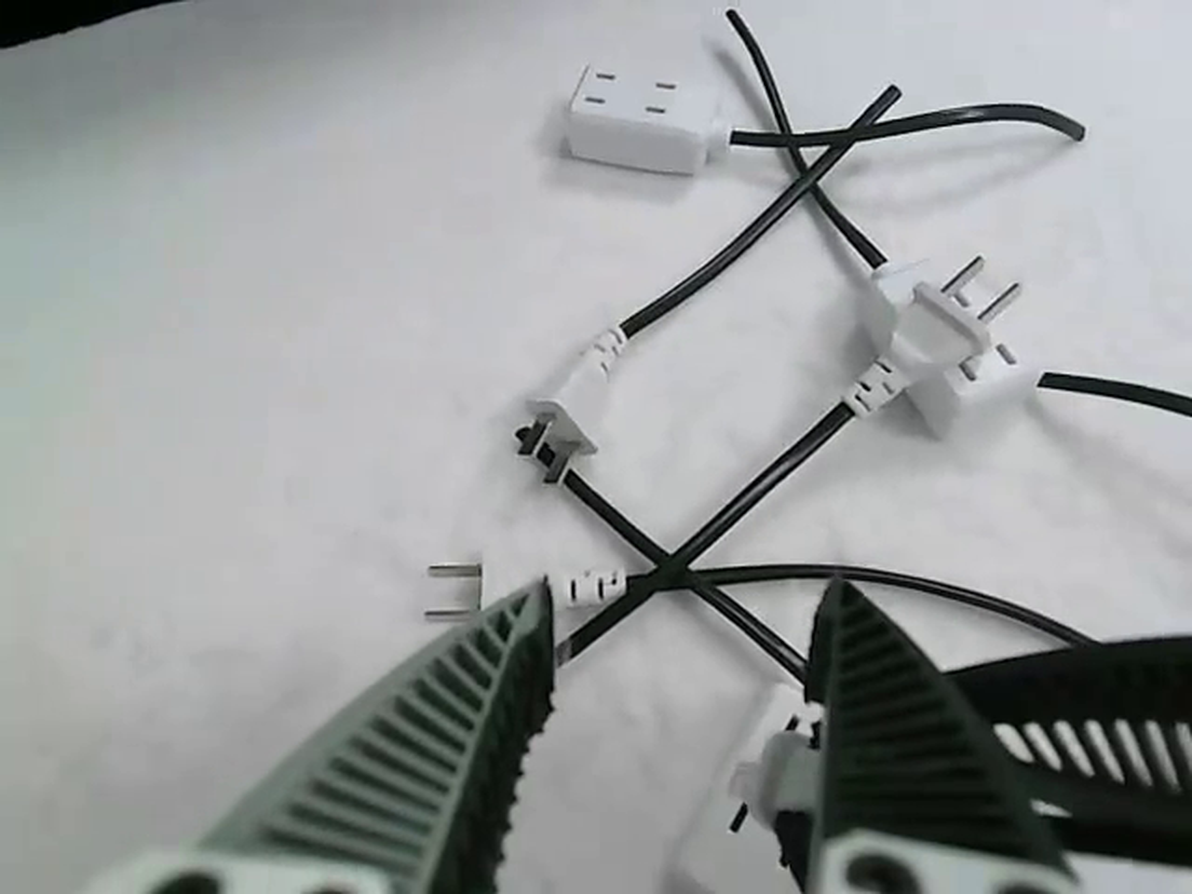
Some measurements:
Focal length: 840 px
Input: Set the gripper width for the white outlet socket: how wide is it?
Output: Best guess: 31 mm.
Input: Say the depth of the white outlet socket.
Output: Maybe 292 mm.
Input: How far does the camera sit from the socket block?
Output: 231 mm, roughly.
Input: Actual length of the white outlet socket, please.
Output: Looks like 58 mm.
Input: how far between the white outlet socket at pixel x=643, y=116 and the socket block at pixel x=986, y=390
Output: Around 147 mm.
